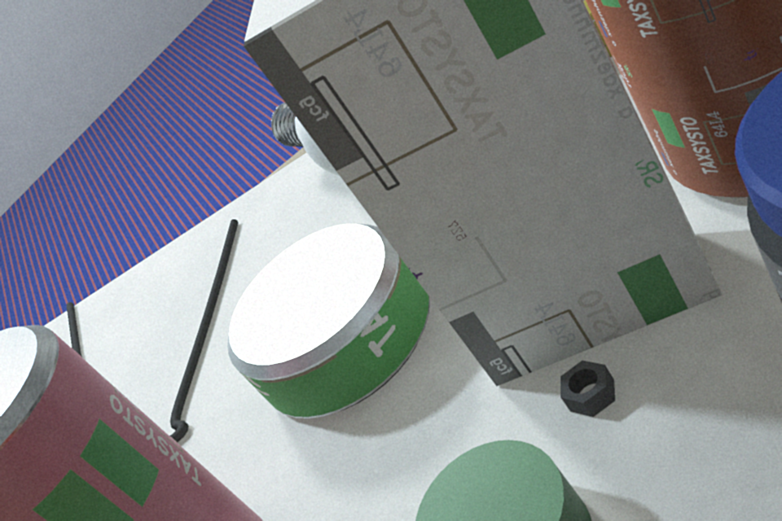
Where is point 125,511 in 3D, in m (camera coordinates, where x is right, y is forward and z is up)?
(-0.081, 0.285, -0.076)

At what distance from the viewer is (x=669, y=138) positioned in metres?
0.339

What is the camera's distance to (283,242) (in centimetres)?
50.4

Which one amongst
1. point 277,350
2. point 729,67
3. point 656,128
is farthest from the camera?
point 277,350

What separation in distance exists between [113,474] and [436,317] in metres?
0.154

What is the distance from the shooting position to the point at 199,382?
45.1 cm

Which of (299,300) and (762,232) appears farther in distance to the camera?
(299,300)

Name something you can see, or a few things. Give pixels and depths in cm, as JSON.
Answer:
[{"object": "nut", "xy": [583, 379], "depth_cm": 32.0}]

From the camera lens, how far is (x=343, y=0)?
0.821 ft

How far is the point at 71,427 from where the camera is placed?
27.3cm

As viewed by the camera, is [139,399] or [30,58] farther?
[30,58]

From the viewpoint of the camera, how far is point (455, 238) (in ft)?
0.987

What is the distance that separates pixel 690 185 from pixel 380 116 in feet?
0.462

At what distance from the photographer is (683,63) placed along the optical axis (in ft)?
0.998

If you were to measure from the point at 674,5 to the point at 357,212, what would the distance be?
228 mm

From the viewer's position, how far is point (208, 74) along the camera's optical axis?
3095 millimetres

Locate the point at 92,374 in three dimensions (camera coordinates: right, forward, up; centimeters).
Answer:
(-9.3, 29.3, -3.5)

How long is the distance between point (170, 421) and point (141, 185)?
94.13 inches
